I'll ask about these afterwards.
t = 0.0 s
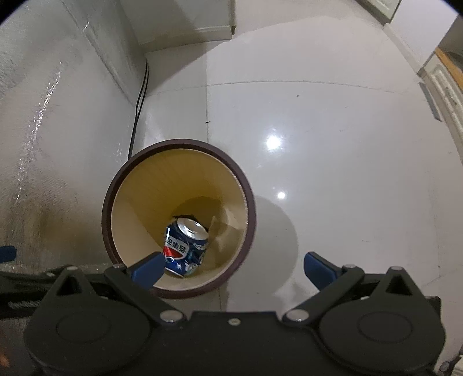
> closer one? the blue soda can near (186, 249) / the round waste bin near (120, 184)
the round waste bin
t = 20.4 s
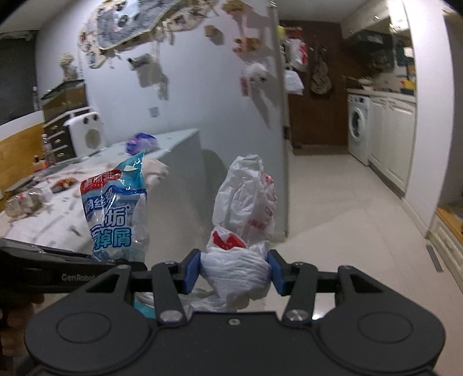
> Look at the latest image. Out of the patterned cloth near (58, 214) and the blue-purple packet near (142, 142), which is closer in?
the patterned cloth
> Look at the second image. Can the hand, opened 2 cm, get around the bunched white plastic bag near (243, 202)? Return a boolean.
false
